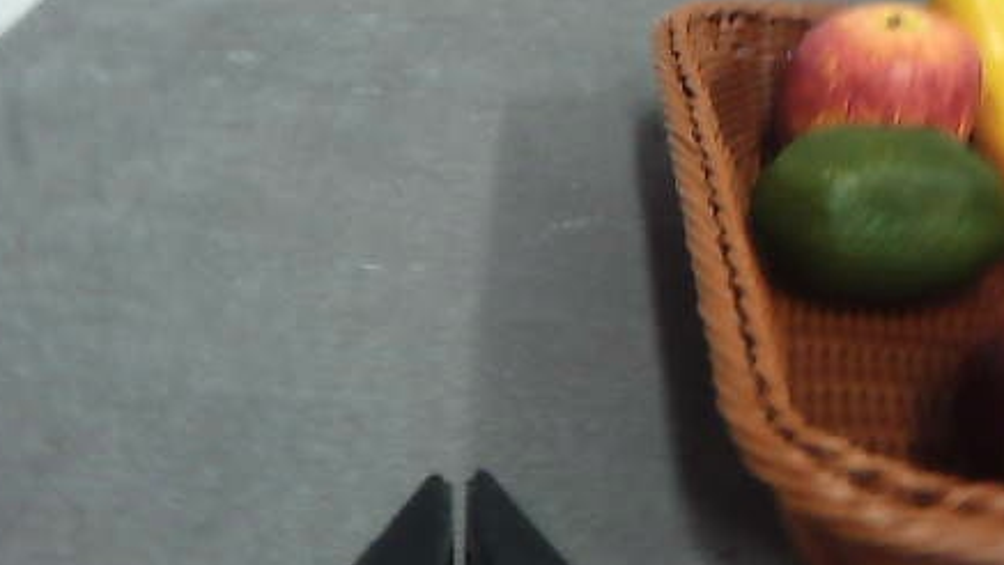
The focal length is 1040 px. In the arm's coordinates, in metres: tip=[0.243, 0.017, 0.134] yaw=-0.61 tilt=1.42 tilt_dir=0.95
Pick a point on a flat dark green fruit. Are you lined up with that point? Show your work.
Flat dark green fruit: at (883, 212)
Going straight down, the gripper lands: below the picture
Gap right in the picture ≈ 0.130 m
Gap up in the picture ≈ 0.190 m
Picture right, in the arm's axes = (cos(yaw), sin(yaw)) = (cos(-0.61), sin(-0.61)) = (0.820, -0.573)
Picture up, in the arm's axes = (-sin(yaw), cos(yaw)) = (0.573, 0.820)
Move = gap right × picture right + gap up × picture up = 0.130 × (0.820, -0.573) + 0.190 × (0.573, 0.820) = (0.215, 0.081) m
Target = tip + move = (0.243, 0.017) + (0.215, 0.081) = (0.458, 0.098) m
Length of the move = √(0.215² + 0.081²) = 0.230 m
Lined up (within 0.02 m)? 0.230 ≥ 0.02, so no
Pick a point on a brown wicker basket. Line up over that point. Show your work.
Brown wicker basket: at (904, 517)
Going straight down, the gripper lands: below the picture
Gap right in the picture ≈ 0.086 m
Gap up in the picture ≈ 0.058 m
Picture right, in the arm's axes = (cos(yaw), sin(yaw)) = (cos(-0.61), sin(-0.61)) = (0.820, -0.573)
Picture up, in the arm's axes = (-sin(yaw), cos(yaw)) = (0.573, 0.820)
Move = gap right × picture right + gap up × picture up = 0.086 × (0.820, -0.573) + 0.058 × (0.573, 0.820) = (0.104, -0.002) m
Target = tip + move = (0.243, 0.017) + (0.104, -0.002) = (0.347, 0.015) m
Length of the move = √(0.104² + (-0.002)²) = 0.104 m
Lined up before the move (within 0.02 m)? 0.104 ≥ 0.02, so no
